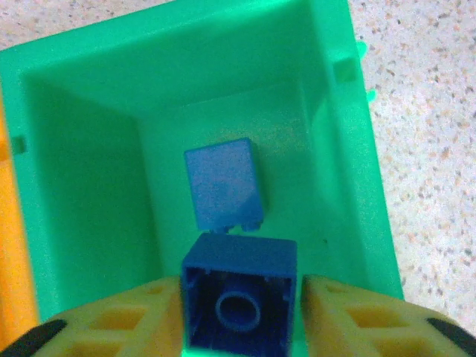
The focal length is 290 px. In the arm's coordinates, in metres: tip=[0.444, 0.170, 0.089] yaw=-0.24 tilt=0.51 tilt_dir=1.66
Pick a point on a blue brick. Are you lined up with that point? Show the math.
Blue brick: at (239, 279)
Going straight down, the gripper lands at: (243, 289)
Gap right in the image ≈ 0.000 m
Gap up in the image ≈ 0.005 m
Image right, in the arm's axes = (cos(yaw), sin(yaw)) = (cos(-0.24), sin(-0.24)) = (0.971, -0.238)
Image up, in the arm's axes = (-sin(yaw), cos(yaw)) = (0.238, 0.971)
Move = gap right · image right + gap up · image up = 0.000 · (0.971, -0.238) + 0.005 · (0.238, 0.971) = (0.001, 0.005) m
Target = tip + move = (0.444, 0.170) + (0.001, 0.005) = (0.445, 0.175) m
Length of the move = √(0.001² + 0.005²) = 0.005 m
Lined up (within 0.02 m)? 0.005 < 0.02, so yes
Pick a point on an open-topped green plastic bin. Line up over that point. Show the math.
Open-topped green plastic bin: at (108, 100)
Going straight down, the gripper lands at: (243, 289)
Gap right in the image ≈ -0.070 m
Gap up in the image ≈ 0.076 m
Image right, in the arm's axes = (cos(yaw), sin(yaw)) = (cos(-0.24), sin(-0.24)) = (0.971, -0.238)
Image up, in the arm's axes = (-sin(yaw), cos(yaw)) = (0.238, 0.971)
Move = gap right · image right + gap up · image up = -0.070 · (0.971, -0.238) + 0.076 · (0.238, 0.971) = (-0.050, 0.090) m
Target = tip + move = (0.444, 0.170) + (-0.050, 0.090) = (0.394, 0.260) m
Length of the move = √((-0.050)² + 0.090²) = 0.103 m
Lined up before moving (within 0.02 m)? 0.103 ≥ 0.02, so no
